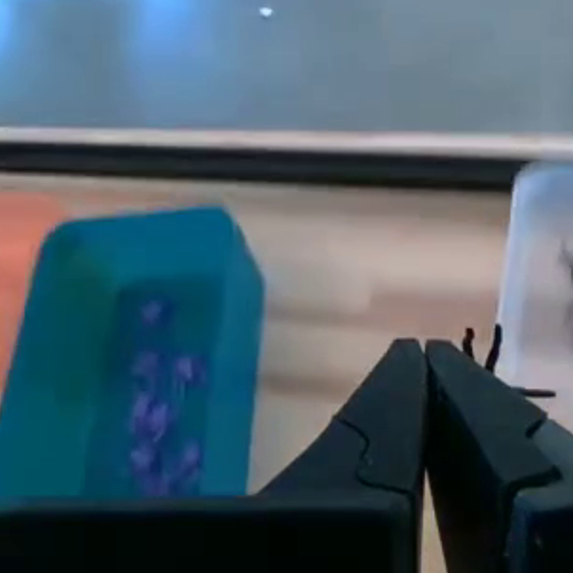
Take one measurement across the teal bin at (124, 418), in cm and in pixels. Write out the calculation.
True size ≈ 13.6 cm
Edge pixels: (14, 357), (257, 357)
Apparent size = 257 - 14 = 243 px
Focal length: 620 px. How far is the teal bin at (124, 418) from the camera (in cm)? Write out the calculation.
Depth = focal length · true size / apparent size = 620 · 13.6 / 243 = 34.7 cm
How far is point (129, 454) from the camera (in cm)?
36.5
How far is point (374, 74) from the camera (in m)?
1.567
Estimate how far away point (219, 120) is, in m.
1.618
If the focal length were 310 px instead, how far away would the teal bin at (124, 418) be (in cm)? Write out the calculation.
Depth = focal length · true size / apparent size = 310 · 13.6 / 243 = 17.3 cm
